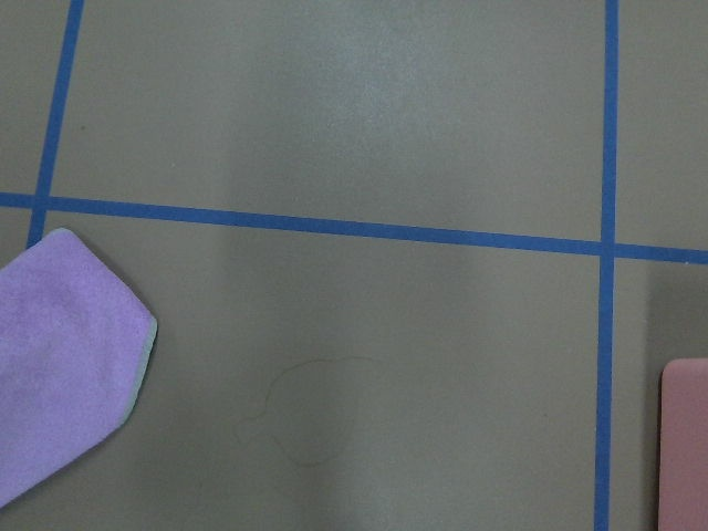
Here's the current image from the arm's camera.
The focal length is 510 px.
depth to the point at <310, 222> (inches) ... 14.2
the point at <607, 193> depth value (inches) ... 14.5
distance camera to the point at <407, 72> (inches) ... 14.8
